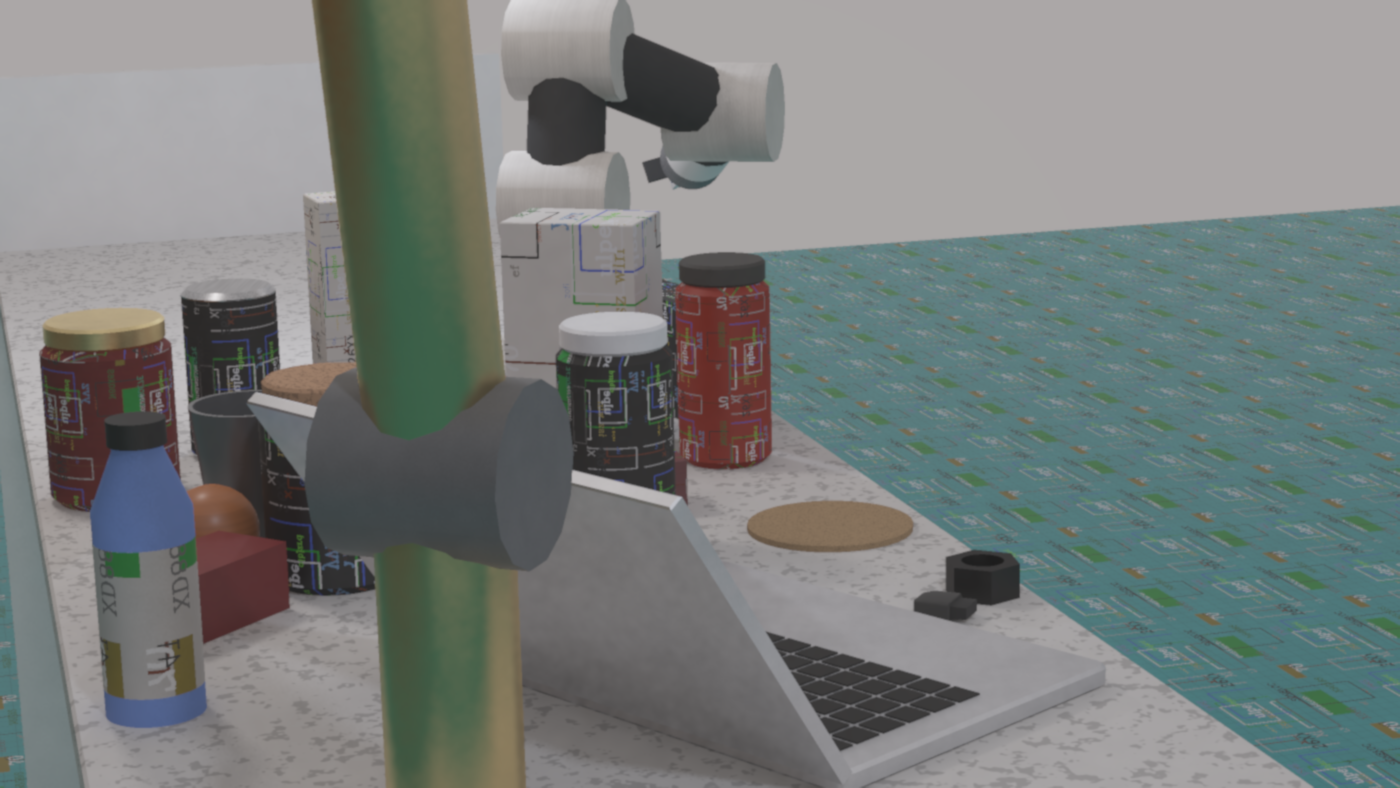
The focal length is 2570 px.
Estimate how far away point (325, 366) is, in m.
1.532
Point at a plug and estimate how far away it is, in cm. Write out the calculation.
Position in the image: (945, 605)
Opposite edges: (914, 602), (976, 609)
Span in the image = √((976 − 914)² + (609 − 602)²) = 62 px
Physical span ≈ 3.4 cm
Distance from the camera = focal length × physical span / span in the image = 2570 × 3.4 / 62 = 140.9 cm
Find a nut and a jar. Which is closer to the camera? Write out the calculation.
Nut: pixel (984, 576), depth ≈ 145.3 cm
Jar: pixel (724, 360), depth ≈ 174.0 cm
Depths: 145.3 < 174.0
Closer to the camera: nut
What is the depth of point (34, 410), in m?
1.983
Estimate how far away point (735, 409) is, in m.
1.748
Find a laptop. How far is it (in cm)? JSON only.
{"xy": [712, 665], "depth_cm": 116.8}
